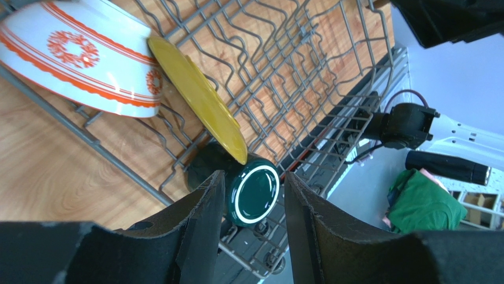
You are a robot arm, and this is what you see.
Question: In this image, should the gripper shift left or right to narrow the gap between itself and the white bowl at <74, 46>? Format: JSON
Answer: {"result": "left"}

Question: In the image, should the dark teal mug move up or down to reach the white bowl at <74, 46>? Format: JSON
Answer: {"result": "up"}

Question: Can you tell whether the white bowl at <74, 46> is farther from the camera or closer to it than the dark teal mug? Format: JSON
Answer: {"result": "closer"}

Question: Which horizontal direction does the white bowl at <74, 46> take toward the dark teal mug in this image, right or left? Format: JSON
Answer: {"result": "right"}

